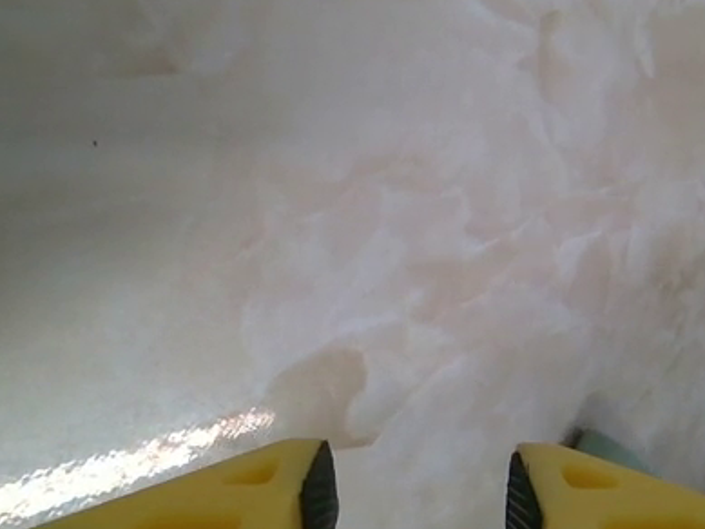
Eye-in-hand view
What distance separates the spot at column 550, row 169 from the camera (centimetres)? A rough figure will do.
19 centimetres.
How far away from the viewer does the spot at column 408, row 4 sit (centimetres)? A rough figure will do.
About 14 centimetres.
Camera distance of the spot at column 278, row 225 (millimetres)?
Somewhere near 138 millimetres.
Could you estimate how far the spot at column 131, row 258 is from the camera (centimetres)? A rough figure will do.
Roughly 12 centimetres.
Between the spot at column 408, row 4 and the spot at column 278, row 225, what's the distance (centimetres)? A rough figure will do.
Looks like 5 centimetres.
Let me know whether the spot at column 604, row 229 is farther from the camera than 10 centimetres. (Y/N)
Y
